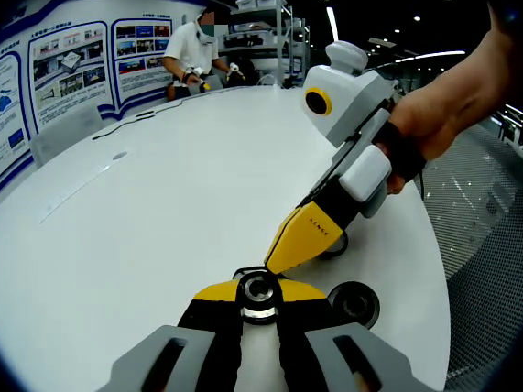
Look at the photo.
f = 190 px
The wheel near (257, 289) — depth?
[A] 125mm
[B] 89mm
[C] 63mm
A

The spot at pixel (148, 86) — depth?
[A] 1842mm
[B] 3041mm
A

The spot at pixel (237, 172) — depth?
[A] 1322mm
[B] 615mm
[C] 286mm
C

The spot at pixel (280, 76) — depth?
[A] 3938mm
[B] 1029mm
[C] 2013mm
C

